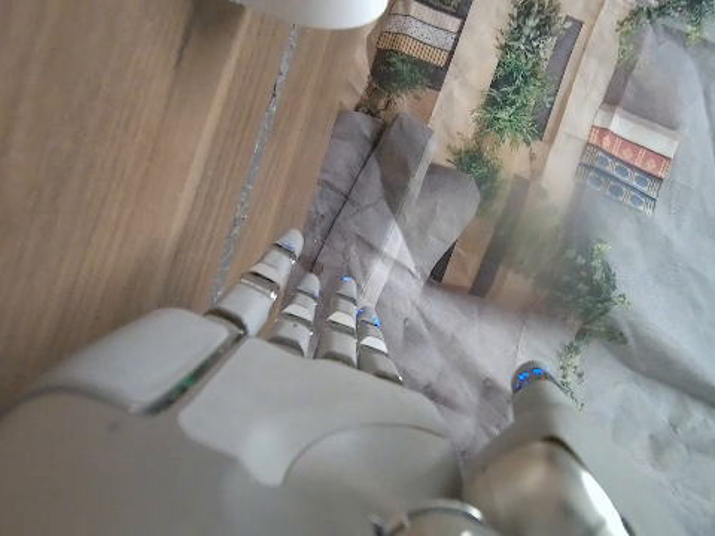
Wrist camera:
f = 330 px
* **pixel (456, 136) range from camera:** 54 cm.
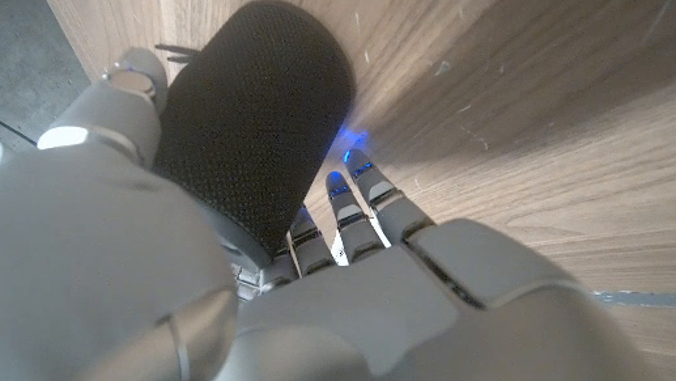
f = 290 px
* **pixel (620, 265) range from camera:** 19 cm.
